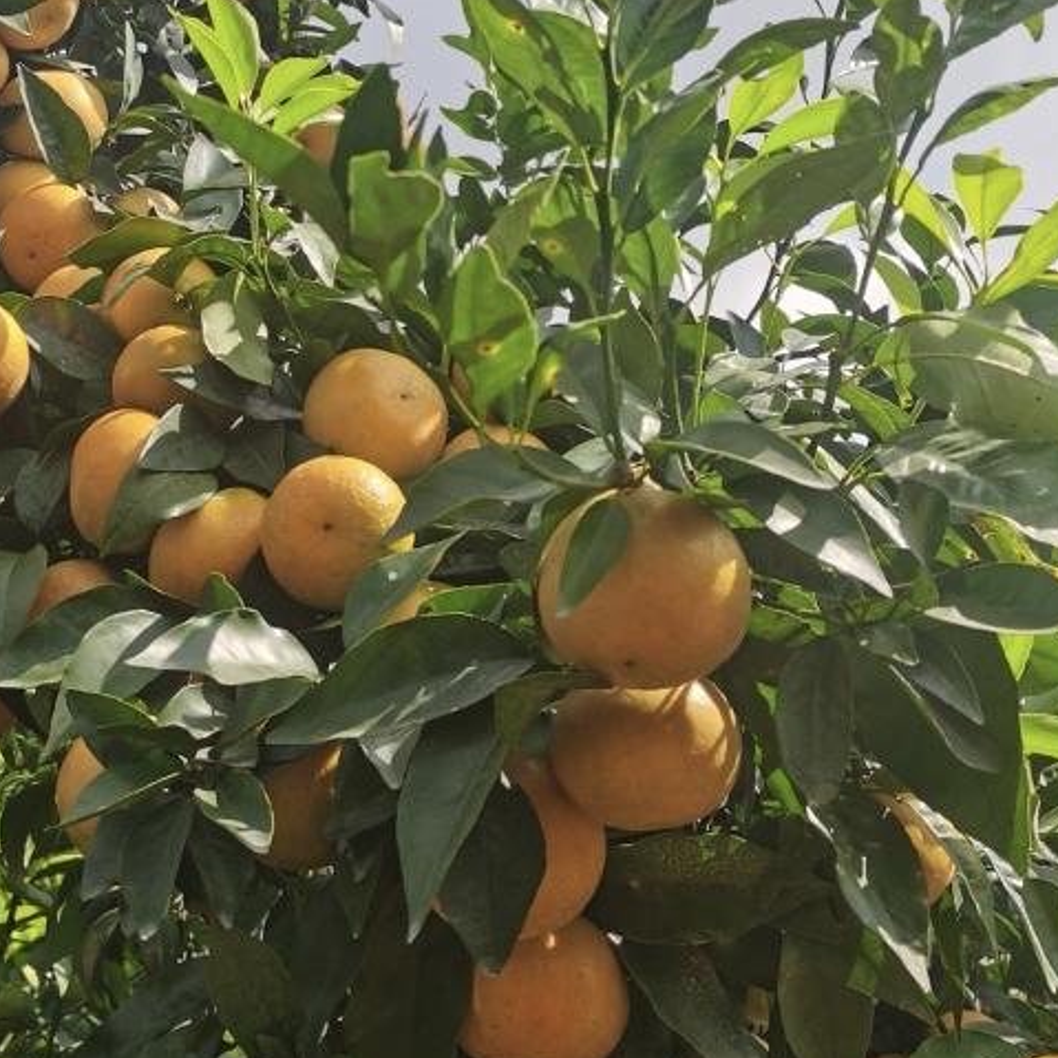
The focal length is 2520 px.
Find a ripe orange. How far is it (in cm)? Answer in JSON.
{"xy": [650, 595], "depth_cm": 88.9}
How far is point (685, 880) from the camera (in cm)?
98.5
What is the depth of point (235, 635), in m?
0.983
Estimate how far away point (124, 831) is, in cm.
104.2
